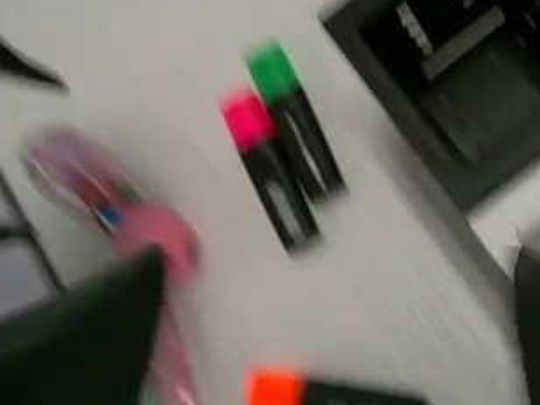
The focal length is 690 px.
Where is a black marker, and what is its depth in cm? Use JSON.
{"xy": [246, 113], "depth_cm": 42.7}
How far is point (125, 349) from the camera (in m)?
0.121
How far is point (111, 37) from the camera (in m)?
0.492
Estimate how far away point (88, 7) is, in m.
0.504
